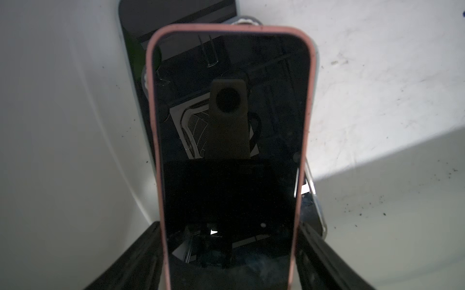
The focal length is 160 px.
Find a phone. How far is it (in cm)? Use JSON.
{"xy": [243, 238], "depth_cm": 8.4}
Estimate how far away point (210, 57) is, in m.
0.07
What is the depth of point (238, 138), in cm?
7.5
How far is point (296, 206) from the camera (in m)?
0.08
